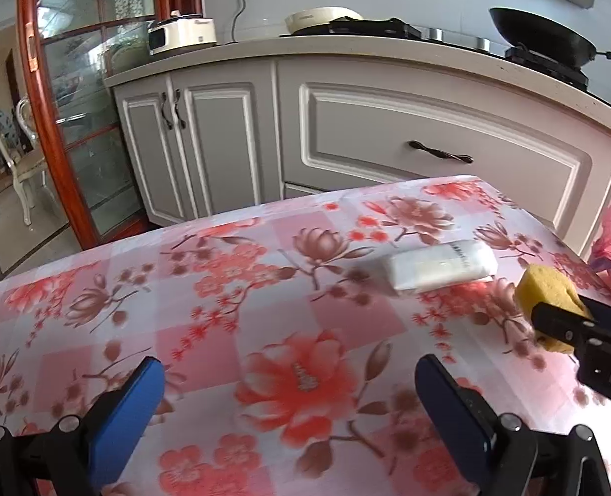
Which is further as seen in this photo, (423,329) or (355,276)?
(355,276)

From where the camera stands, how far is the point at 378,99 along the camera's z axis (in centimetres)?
54.3

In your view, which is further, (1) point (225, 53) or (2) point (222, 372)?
(1) point (225, 53)

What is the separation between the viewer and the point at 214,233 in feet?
0.974

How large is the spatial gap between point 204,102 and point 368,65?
473 millimetres

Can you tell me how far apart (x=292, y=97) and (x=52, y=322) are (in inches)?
24.54

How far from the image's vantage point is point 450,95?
0.462 meters

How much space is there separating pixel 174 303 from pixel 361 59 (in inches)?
21.36

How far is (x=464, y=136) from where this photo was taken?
49.3 centimetres

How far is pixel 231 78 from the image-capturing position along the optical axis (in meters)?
0.666

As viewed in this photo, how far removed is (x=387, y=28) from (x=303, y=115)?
33.1cm

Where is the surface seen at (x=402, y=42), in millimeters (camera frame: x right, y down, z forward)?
(173, -363, 427)

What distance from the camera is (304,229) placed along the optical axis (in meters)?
0.298

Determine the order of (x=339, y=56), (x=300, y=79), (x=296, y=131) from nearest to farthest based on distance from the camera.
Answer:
(x=339, y=56)
(x=300, y=79)
(x=296, y=131)

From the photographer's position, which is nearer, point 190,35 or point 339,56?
point 339,56

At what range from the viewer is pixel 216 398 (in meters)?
0.160

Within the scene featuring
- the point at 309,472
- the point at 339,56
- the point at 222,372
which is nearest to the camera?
the point at 309,472

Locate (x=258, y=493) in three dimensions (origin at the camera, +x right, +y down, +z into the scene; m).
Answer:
(-0.022, 0.123, 0.115)

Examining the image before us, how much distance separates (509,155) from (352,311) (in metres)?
0.482

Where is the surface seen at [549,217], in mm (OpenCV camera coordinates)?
(491, -74, 467)

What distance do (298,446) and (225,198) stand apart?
0.884 m

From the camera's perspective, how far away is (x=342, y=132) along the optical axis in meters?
0.624

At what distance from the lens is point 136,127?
37.49 inches
